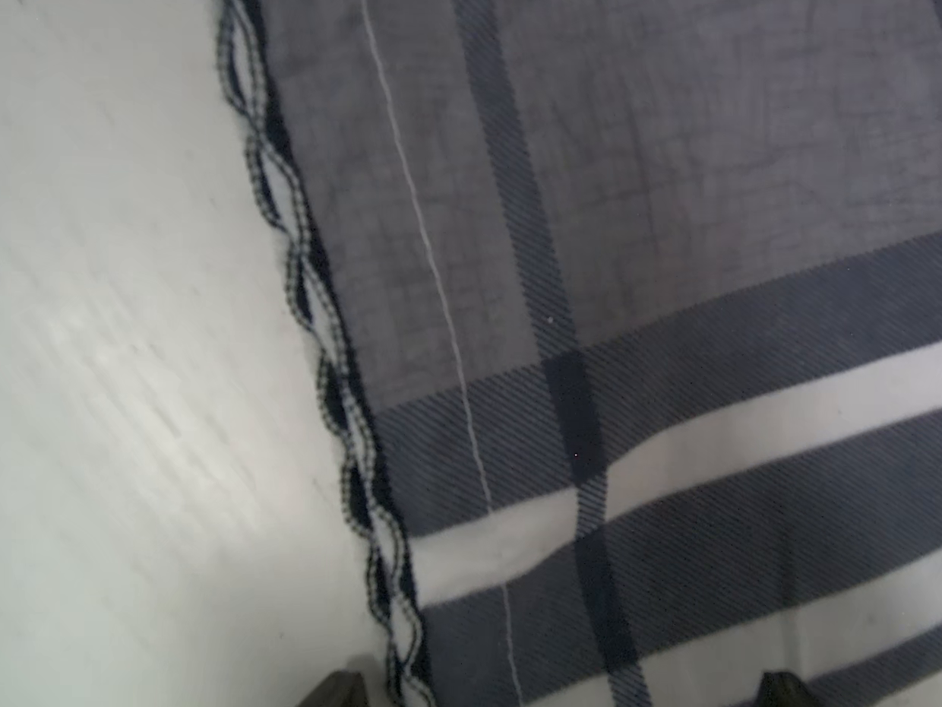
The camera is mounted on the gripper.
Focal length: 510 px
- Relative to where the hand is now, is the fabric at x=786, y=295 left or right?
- Should be right.
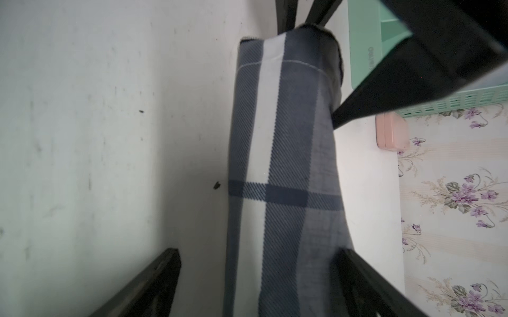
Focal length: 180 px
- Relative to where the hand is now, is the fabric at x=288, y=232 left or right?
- Should be right.
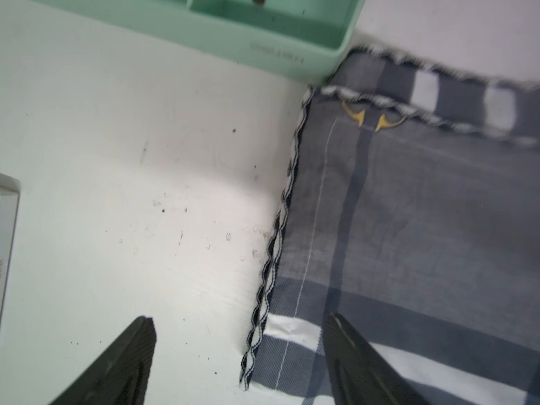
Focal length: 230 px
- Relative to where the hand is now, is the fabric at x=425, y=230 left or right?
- Should be right.
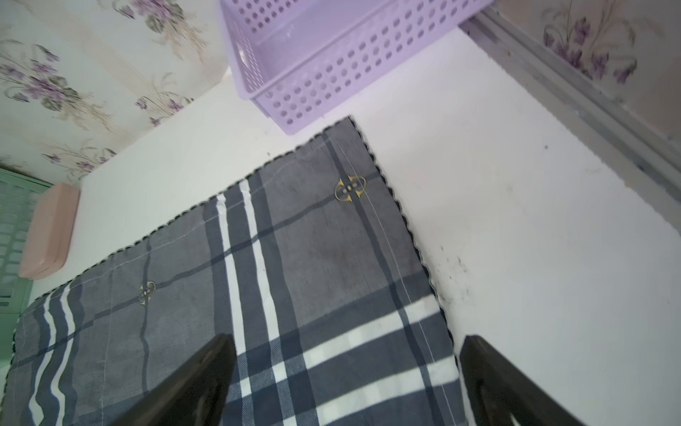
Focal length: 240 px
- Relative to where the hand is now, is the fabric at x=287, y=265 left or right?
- Should be left.
